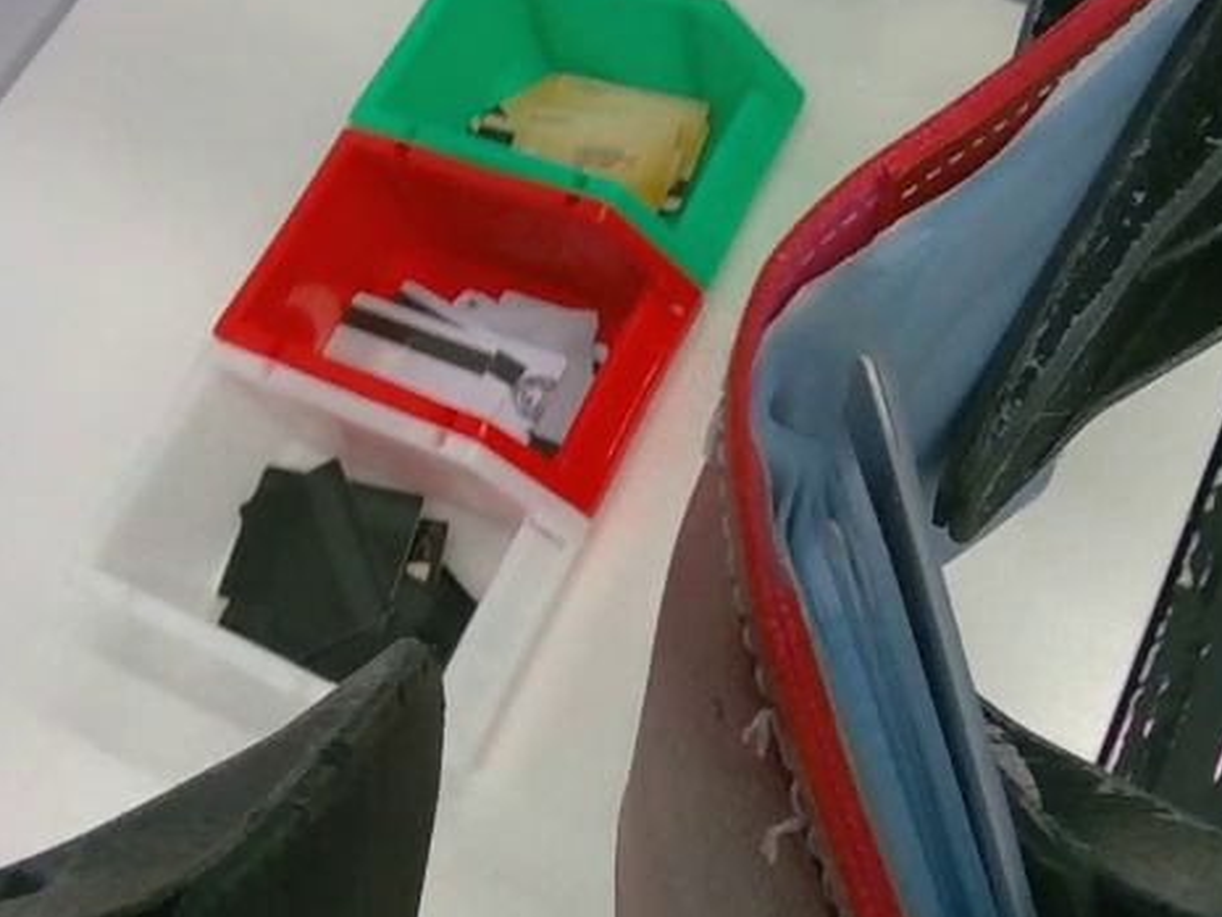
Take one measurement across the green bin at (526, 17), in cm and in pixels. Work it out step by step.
Physical span ≈ 18.2 cm
Opposite edges: (424, 8), (767, 167)
Span in pixels = √((767 − 424)² + (167 − 8)²) = 378 px
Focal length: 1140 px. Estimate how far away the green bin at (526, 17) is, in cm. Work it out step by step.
Depth = focal length × physical span / span in pixels = 1140 × 18.2 / 378 = 54.9 cm
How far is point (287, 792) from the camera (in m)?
0.093
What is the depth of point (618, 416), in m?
0.498
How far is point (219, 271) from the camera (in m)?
0.604
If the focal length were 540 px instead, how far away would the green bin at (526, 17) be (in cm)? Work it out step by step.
Depth = focal length × physical span / span in pixels = 540 × 18.2 / 378 = 26.0 cm
